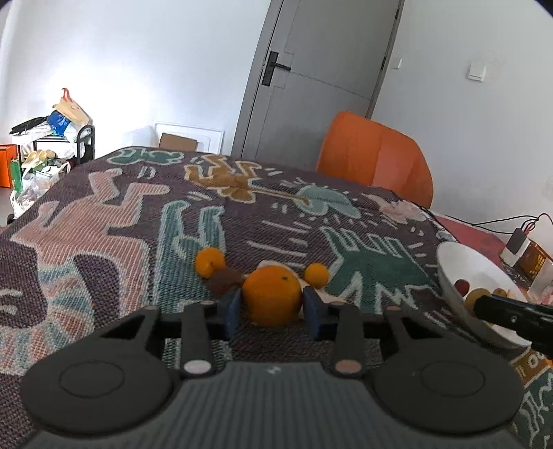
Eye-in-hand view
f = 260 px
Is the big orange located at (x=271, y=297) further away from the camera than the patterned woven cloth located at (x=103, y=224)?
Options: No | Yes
No

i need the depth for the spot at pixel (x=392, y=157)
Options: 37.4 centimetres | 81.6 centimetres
81.6 centimetres

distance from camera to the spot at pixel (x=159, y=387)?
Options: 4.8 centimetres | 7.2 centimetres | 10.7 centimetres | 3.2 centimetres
4.8 centimetres

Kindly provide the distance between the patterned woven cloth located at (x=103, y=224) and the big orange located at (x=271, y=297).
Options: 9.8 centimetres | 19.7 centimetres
19.7 centimetres

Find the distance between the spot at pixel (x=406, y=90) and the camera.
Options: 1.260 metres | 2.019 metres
1.260 metres

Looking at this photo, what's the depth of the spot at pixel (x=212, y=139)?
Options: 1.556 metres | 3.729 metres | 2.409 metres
1.556 metres

